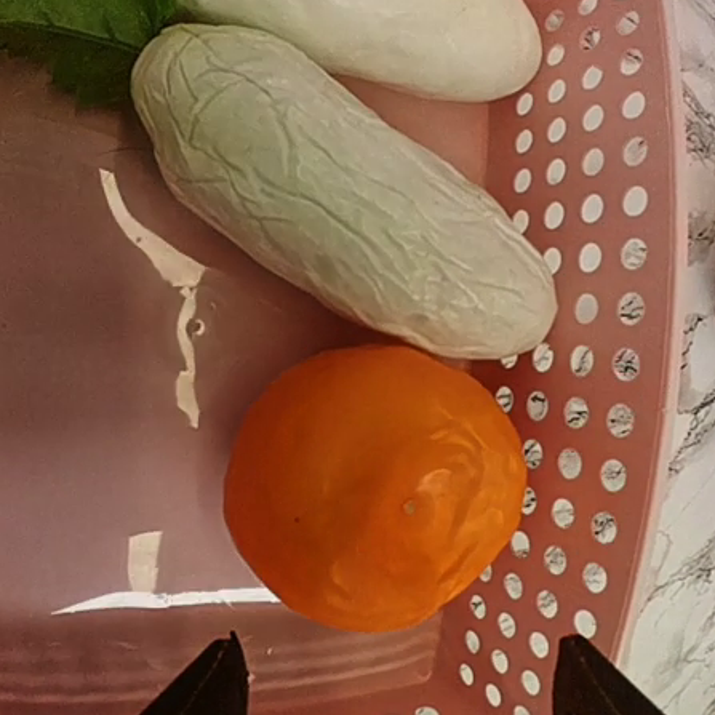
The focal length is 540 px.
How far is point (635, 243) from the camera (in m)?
0.13
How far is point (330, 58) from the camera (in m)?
0.13
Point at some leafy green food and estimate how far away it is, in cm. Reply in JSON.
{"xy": [87, 35], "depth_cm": 9.6}
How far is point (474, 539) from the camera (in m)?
0.13
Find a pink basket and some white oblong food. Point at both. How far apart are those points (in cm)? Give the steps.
Pink basket: pixel (37, 467), depth ≈ 12.9 cm
White oblong food: pixel (339, 203), depth ≈ 11.2 cm
Offset in the image plane ≈ 10.9 cm
Depth offset = 12.9 − 11.2 = 1.7 cm
Total distance = √(offset in the image plane² + depth offset²) = √(10.9² + 1.7²) = 11.0 cm
